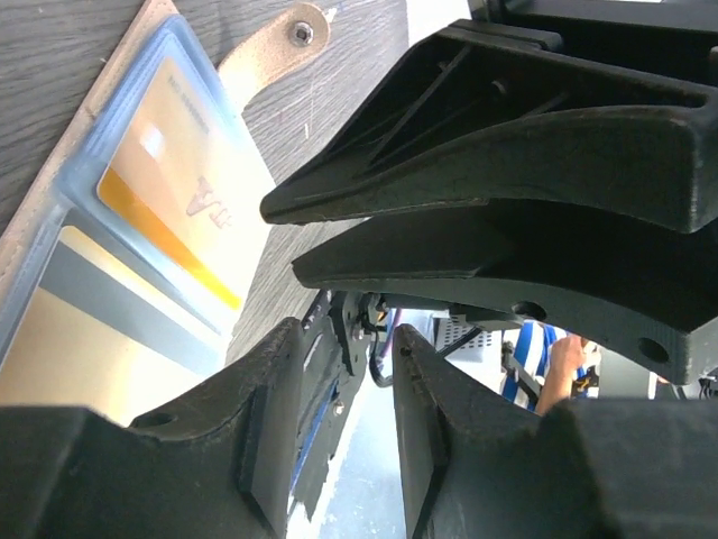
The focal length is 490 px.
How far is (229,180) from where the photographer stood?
0.19m

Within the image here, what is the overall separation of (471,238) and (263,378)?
0.268ft

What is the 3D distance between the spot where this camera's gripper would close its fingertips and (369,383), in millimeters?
290

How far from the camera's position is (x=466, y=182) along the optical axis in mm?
116

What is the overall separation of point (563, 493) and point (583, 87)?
0.298 ft

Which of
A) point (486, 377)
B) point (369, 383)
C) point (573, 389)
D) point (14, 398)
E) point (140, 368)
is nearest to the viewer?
point (14, 398)

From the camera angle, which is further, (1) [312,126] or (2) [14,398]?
(1) [312,126]

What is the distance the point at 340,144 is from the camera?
0.498 feet

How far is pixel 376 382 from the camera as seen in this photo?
437 mm

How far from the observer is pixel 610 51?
0.366 feet

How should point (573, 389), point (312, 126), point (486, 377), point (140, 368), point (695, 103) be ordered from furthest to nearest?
point (573, 389)
point (486, 377)
point (312, 126)
point (140, 368)
point (695, 103)

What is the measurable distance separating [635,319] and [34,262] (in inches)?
5.60

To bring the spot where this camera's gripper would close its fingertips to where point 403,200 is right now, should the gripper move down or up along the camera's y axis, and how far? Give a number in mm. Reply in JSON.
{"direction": "up", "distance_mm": 37}

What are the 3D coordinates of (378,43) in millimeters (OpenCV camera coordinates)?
(17, -203, 435)

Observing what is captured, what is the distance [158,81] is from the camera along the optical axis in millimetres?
150

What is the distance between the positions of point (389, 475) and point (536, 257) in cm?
43.2

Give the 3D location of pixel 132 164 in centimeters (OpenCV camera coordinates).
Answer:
(-6.6, -3.1, 14.1)

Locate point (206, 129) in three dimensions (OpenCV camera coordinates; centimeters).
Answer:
(-5.5, -5.0, 17.4)

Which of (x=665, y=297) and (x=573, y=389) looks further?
(x=573, y=389)

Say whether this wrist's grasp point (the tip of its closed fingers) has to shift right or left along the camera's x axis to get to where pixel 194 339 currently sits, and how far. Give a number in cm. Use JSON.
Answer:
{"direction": "left", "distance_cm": 5.6}

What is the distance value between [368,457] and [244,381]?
1.210 feet

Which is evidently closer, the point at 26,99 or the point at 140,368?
the point at 26,99

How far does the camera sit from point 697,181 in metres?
0.08

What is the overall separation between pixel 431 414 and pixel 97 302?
0.332ft

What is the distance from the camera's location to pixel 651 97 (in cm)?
8.7

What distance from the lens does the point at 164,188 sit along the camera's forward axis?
15.4 centimetres

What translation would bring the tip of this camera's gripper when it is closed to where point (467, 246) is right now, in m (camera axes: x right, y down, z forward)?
(0.037, -0.026, -0.002)
